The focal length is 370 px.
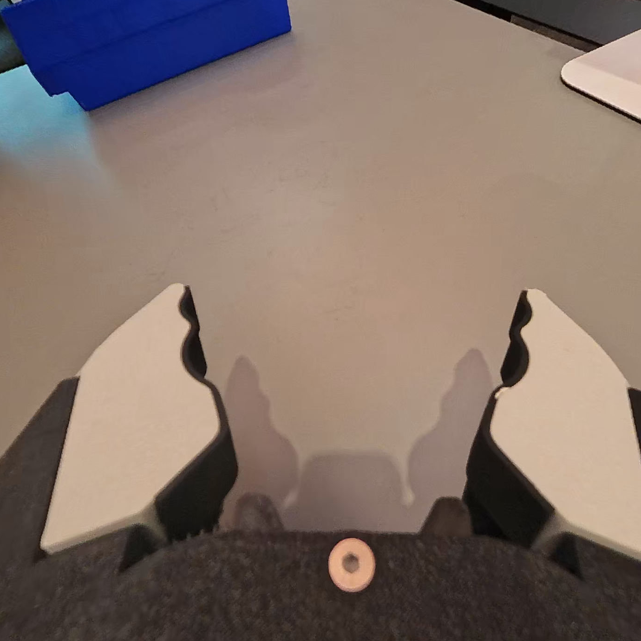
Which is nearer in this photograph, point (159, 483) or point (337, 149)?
point (159, 483)

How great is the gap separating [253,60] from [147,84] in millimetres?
125

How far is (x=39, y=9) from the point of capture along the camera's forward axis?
1.180ft

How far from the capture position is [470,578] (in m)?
0.048

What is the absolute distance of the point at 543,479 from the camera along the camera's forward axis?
0.062m

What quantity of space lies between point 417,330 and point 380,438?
6.2 centimetres

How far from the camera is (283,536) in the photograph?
0.055 metres

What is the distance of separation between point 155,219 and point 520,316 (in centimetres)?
28.9

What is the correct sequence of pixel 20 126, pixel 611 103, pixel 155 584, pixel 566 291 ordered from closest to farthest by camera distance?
pixel 155 584, pixel 566 291, pixel 611 103, pixel 20 126

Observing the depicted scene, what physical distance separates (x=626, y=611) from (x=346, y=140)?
33.1 cm

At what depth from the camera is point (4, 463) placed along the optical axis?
72 millimetres

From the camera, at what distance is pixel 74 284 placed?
11.39 inches

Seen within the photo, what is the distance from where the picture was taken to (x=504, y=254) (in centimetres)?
21.8

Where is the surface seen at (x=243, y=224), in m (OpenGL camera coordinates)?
(-0.056, 0.074, -0.285)

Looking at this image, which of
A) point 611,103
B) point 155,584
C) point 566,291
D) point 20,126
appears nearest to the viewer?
point 155,584

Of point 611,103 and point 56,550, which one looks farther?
point 611,103

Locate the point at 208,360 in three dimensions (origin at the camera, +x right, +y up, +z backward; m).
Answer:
(-0.063, -0.022, -0.228)

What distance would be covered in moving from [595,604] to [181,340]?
9.1cm

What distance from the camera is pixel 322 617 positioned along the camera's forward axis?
0.046 metres

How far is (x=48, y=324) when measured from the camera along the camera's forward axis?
27.3cm

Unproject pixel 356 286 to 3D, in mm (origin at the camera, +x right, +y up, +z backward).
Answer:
(24, 22, -231)

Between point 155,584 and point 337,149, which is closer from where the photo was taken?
point 155,584

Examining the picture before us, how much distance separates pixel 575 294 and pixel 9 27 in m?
0.524
